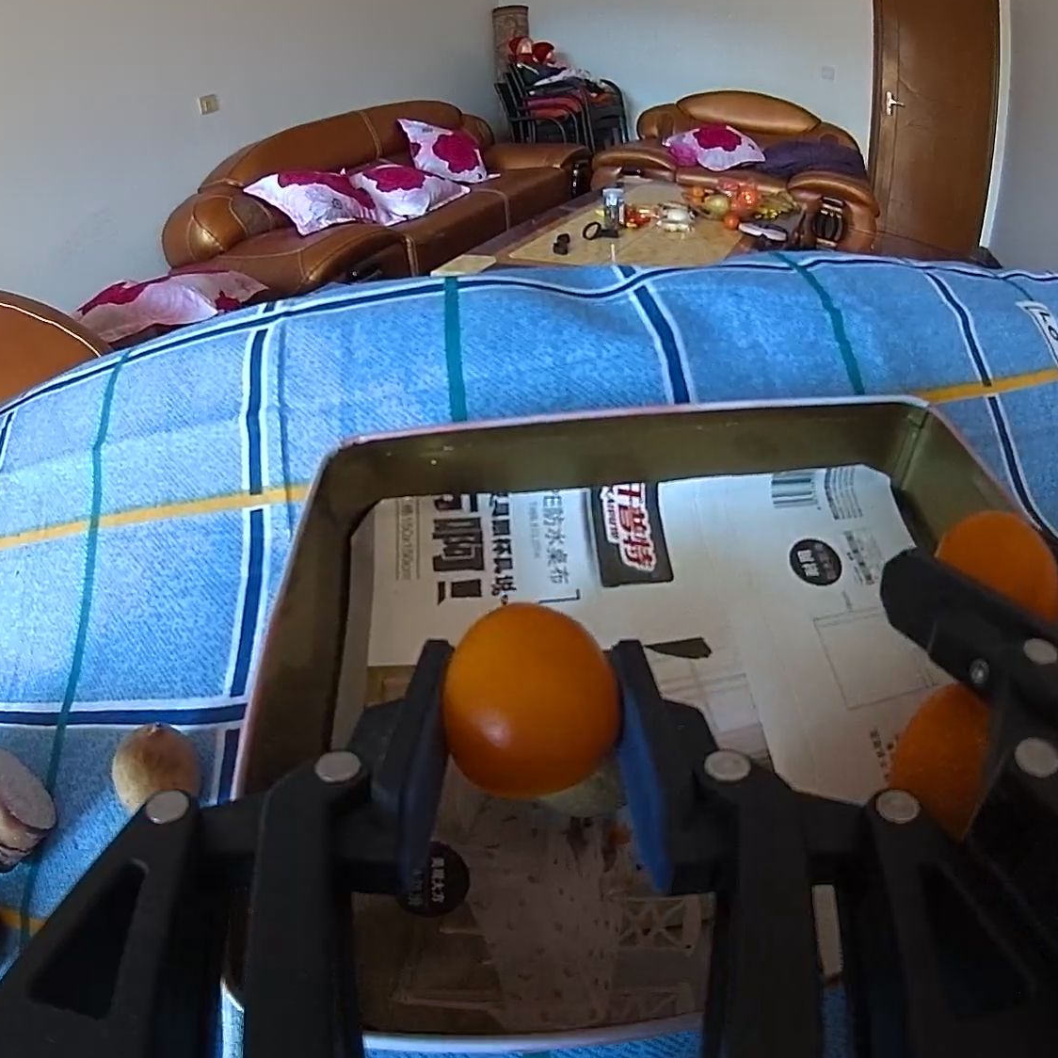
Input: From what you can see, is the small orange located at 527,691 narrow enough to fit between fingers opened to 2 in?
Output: yes
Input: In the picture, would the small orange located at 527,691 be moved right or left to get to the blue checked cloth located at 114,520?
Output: left
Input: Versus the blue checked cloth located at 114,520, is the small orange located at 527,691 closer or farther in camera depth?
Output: closer
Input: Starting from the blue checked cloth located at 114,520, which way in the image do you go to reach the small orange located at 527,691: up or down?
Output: down
